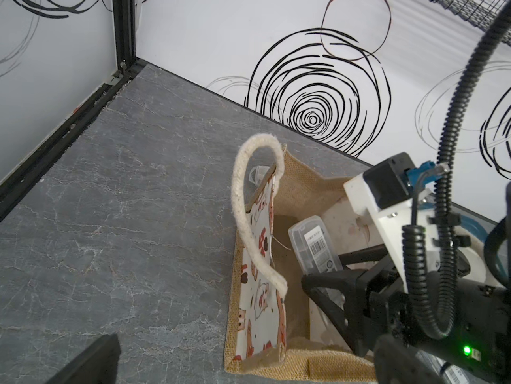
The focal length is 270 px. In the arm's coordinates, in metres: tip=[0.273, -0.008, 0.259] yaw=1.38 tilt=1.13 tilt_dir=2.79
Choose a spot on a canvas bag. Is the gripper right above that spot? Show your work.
Canvas bag: pixel (281, 297)
Going straight down, the gripper lands at: (170, 382)
Offset right in the image ≈ 0.064 m
Offset up in the image ≈ 0.048 m
Image right, in the arm's axes = (cos(yaw), sin(yaw)) = (cos(1.38), sin(1.38)) = (0.190, 0.982)
Image up, in the arm's axes = (-sin(yaw), cos(yaw)) = (-0.982, 0.190)
Move = offset right × image right + offset up × image up = 0.064 × (0.190, 0.982) + 0.048 × (-0.982, 0.190) = (-0.035, 0.072) m
New position = tip + move = (0.273, -0.008) + (-0.035, 0.072) = (0.238, 0.064) m
Length of the move = √((-0.035)² + 0.072²) = 0.080 m
Lined up (within 0.02 m)? 0.080 ≥ 0.02, so no
